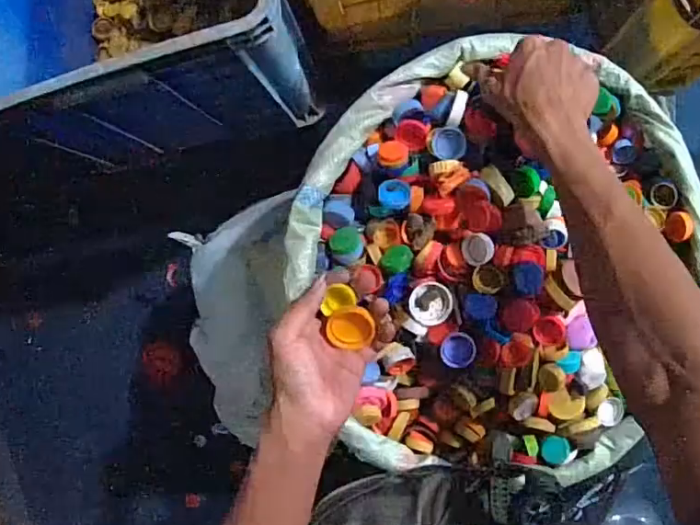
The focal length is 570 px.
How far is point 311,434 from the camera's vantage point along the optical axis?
1.368 ft

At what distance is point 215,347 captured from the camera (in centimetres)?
88.2

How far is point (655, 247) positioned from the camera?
1.137ft

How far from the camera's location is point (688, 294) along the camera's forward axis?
32.1 cm

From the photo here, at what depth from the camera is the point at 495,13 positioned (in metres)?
0.746

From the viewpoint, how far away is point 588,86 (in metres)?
0.443

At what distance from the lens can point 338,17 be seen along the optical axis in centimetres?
68.5

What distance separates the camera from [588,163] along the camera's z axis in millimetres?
395

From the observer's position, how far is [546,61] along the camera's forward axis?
441 millimetres
